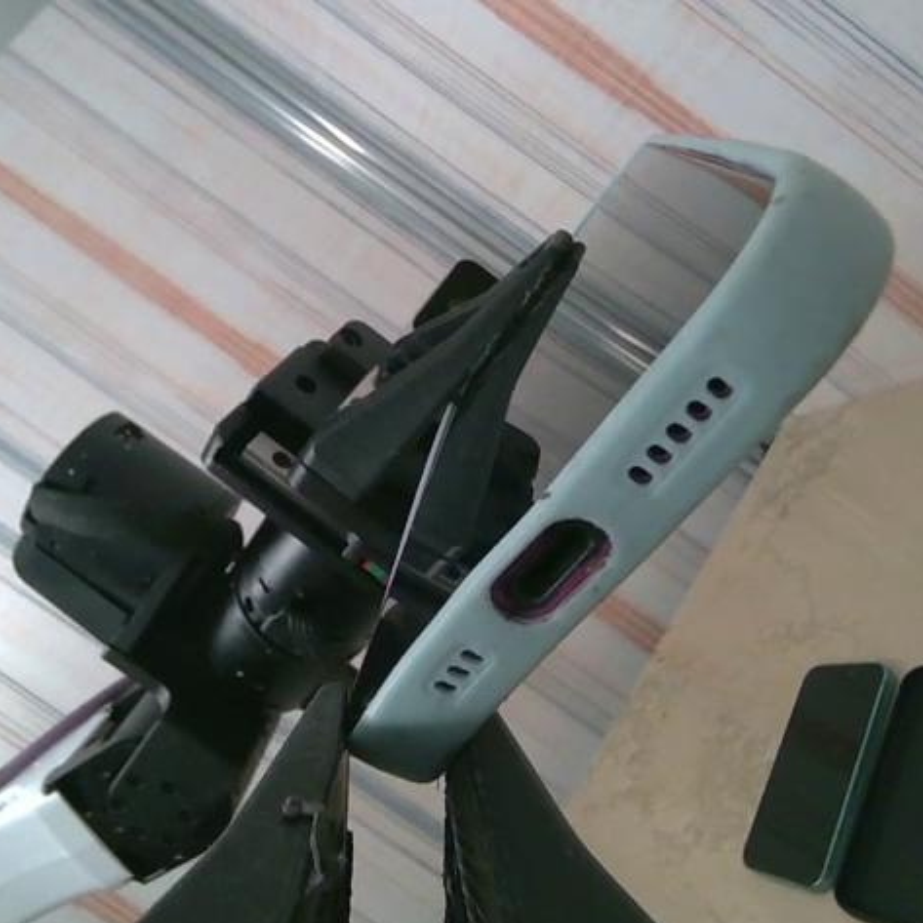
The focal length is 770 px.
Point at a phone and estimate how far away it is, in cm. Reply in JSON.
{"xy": [822, 765], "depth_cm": 47.7}
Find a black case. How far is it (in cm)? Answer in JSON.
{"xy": [922, 843], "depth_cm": 39.6}
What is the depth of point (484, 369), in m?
0.182
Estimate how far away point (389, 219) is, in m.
0.866
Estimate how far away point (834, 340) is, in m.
0.070
